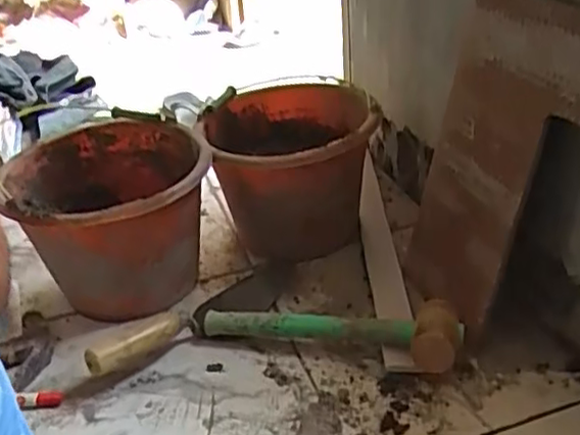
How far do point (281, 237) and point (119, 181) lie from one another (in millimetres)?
266

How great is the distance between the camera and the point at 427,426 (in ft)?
2.38

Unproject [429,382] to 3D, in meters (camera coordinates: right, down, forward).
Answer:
(0.159, 0.188, 0.771)

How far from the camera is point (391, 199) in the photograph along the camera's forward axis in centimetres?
118.8

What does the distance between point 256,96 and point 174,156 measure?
0.22 m

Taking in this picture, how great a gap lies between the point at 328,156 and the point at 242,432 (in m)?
0.37

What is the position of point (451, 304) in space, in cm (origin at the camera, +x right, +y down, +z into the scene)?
(19.6, 10.6, 81.9)

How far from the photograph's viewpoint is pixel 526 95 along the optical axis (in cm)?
72.2

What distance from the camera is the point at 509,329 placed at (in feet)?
2.72

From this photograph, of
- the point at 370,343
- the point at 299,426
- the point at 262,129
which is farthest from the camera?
the point at 262,129

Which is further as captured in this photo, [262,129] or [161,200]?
[262,129]

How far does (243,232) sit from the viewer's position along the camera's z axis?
110.9cm

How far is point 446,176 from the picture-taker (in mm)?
848

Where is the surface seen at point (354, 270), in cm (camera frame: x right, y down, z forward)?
(9.7, 7.9, 101.2)

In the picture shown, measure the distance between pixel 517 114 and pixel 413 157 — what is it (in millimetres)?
386

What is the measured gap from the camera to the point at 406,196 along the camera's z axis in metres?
1.18

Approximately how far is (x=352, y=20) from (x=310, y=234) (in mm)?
773

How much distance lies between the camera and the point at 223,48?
7.422 ft

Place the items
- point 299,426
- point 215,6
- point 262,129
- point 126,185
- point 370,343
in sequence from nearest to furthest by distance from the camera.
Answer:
point 299,426 < point 370,343 < point 126,185 < point 262,129 < point 215,6

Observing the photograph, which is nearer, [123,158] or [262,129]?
[123,158]

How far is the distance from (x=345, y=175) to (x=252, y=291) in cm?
21.6

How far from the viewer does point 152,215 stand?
2.707ft

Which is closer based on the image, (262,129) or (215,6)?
(262,129)
